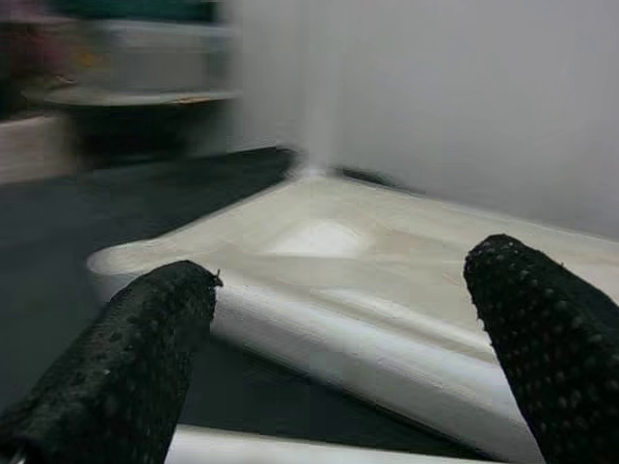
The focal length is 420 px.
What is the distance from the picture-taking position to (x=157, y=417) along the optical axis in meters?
0.069

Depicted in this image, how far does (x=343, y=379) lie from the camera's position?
0.970ft

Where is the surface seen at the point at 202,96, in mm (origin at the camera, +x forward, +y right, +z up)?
(898, -226, 286)

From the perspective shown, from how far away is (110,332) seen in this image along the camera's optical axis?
0.215 feet

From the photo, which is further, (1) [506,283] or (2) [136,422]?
(1) [506,283]

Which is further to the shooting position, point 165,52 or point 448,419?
point 165,52

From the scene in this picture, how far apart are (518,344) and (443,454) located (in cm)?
20.9

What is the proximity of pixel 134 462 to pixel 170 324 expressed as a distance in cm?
2.2

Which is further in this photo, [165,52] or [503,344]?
[165,52]

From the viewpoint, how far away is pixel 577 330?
65mm

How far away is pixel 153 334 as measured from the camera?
69mm

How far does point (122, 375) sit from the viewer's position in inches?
2.37

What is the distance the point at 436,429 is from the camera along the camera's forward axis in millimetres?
270

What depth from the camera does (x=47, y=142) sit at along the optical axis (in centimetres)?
102.3

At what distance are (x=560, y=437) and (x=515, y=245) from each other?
3.8 centimetres

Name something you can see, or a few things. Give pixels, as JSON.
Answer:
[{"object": "leg", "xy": [319, 461]}]

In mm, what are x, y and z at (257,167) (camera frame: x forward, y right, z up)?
(789, -97, 119)
